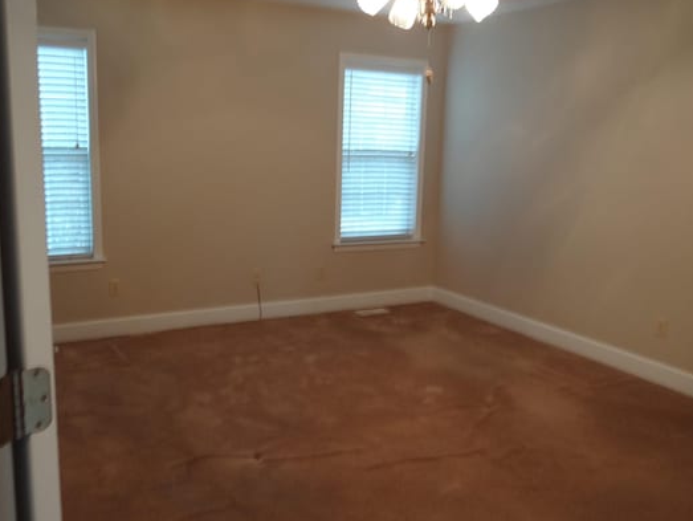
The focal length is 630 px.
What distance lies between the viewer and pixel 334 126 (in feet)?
16.8

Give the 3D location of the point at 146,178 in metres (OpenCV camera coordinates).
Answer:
(-1.44, -0.59, 4.46)

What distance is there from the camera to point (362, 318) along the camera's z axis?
5.21 m

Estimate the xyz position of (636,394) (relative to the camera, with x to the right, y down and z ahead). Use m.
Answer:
(1.73, 0.80, 3.85)

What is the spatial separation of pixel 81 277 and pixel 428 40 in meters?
3.39

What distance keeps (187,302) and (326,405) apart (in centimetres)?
177

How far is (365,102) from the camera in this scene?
5.24 m

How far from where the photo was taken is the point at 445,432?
3.25 metres

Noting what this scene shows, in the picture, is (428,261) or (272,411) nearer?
(272,411)

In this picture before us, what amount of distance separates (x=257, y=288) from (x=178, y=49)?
1.91 m

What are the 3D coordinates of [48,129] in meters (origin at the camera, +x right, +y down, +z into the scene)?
(-1.99, -0.88, 4.11)

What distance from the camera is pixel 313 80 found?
16.2ft

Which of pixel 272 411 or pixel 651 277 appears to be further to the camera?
pixel 651 277

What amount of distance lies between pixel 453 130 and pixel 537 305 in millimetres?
1694

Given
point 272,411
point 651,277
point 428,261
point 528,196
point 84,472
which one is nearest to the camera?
point 84,472

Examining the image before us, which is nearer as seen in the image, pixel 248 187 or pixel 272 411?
pixel 272 411

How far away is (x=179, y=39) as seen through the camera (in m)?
4.40

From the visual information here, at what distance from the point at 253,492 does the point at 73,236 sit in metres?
2.54

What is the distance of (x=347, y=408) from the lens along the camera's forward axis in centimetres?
348

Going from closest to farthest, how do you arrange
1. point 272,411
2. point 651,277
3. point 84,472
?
1. point 84,472
2. point 272,411
3. point 651,277

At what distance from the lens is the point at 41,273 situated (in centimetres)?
83

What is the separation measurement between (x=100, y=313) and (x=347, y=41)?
2850 millimetres

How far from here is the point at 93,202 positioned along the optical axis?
4313 mm
